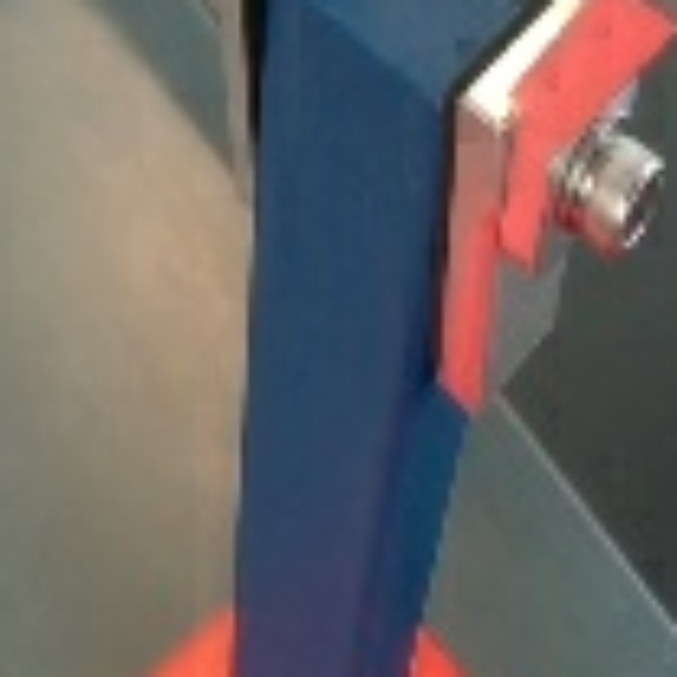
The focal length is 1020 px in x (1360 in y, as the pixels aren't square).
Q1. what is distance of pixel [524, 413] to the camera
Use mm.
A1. 368 mm

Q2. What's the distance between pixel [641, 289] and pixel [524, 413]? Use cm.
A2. 5.9 cm

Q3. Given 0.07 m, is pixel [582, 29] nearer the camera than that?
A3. nope

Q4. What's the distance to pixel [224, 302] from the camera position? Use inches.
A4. 14.7 in

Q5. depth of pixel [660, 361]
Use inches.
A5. 12.9 in

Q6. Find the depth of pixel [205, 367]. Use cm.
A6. 35.7 cm

